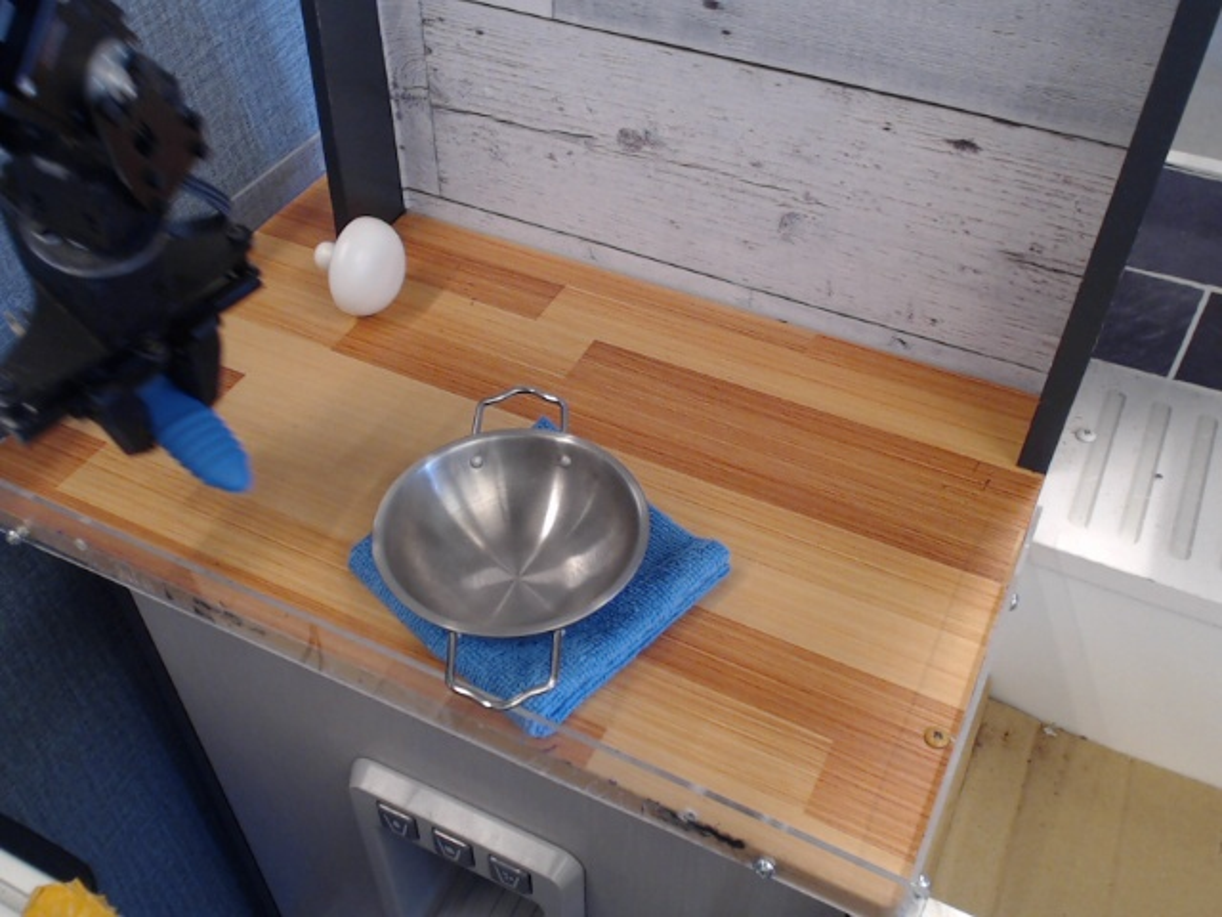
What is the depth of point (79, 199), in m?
0.326
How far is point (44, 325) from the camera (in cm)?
38.0
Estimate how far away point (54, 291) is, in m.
0.380
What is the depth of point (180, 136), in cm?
33.8
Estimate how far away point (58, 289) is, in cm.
37.5
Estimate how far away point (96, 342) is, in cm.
38.0
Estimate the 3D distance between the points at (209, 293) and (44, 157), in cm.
10.5
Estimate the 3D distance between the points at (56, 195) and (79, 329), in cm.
6.5
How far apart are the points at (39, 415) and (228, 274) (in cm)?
8.3
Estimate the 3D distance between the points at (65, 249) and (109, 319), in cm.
3.2
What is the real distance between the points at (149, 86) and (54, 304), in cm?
10.7
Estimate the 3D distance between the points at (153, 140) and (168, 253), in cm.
8.2
